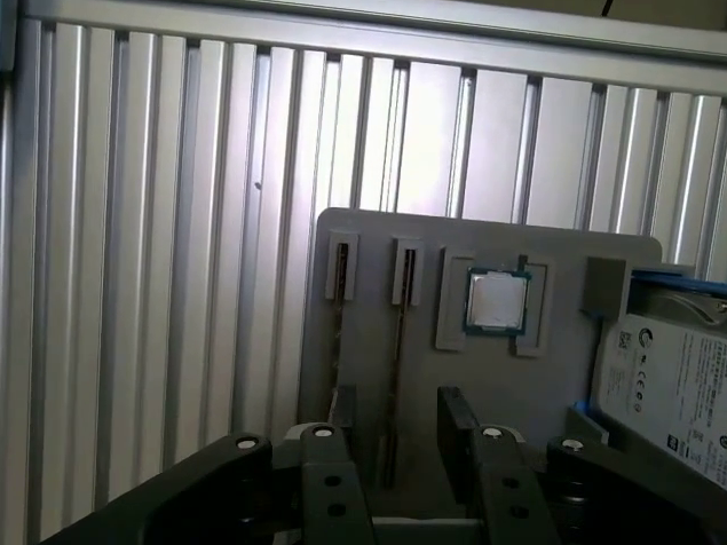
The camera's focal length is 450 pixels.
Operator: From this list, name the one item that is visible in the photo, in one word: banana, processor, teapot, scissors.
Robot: Processor
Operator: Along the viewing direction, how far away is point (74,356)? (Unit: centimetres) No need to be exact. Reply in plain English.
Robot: Point (74,356) is at a depth of 27 cm.
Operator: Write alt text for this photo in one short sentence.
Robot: A black gripper reaches over a grey fixture holding computer parts on a ribbed metal surface.
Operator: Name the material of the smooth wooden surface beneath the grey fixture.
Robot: It's ribbed metal, not smooth wood.
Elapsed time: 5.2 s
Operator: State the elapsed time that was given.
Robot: 5.2 s
